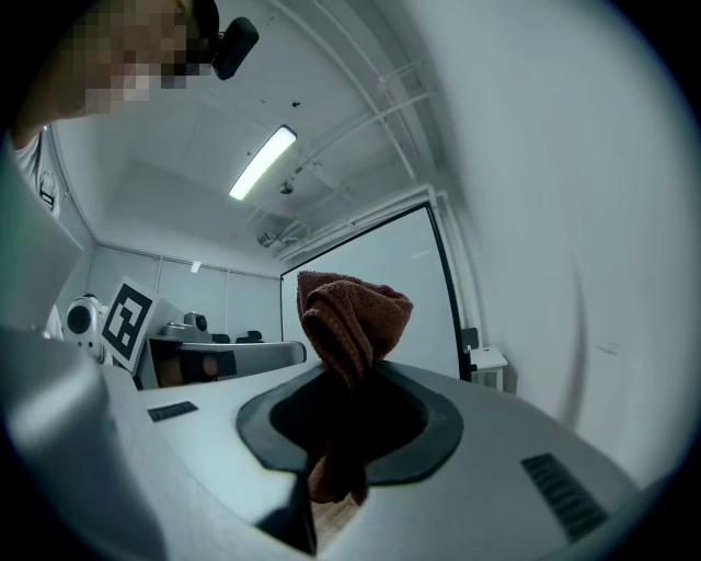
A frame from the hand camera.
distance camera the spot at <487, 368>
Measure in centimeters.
Approximately 102.6 cm.
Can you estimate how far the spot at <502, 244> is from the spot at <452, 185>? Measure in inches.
I'd say 61.1 in.
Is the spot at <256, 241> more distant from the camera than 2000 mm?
Yes
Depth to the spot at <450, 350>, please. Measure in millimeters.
Somewhere near 487 mm.
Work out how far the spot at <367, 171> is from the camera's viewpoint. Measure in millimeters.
I'd estimate 2464 mm.
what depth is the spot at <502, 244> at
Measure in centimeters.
I'd say 105.7 cm.
